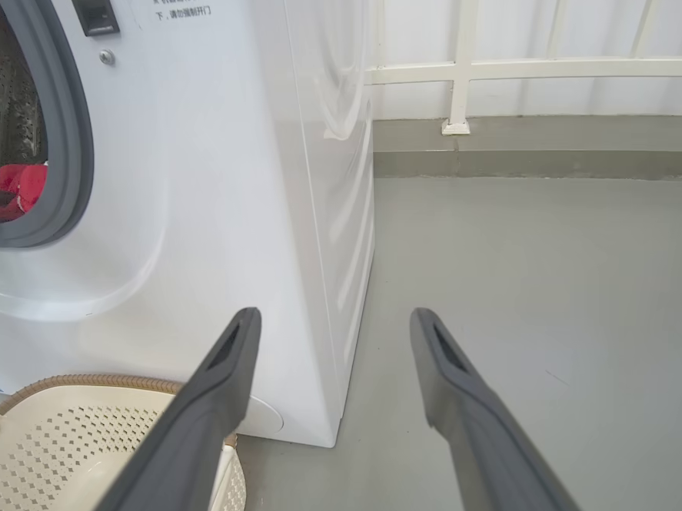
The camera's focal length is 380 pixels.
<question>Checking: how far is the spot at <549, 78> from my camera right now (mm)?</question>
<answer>1090</answer>
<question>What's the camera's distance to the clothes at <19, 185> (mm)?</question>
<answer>341</answer>
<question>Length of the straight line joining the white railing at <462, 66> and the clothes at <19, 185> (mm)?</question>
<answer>1002</answer>
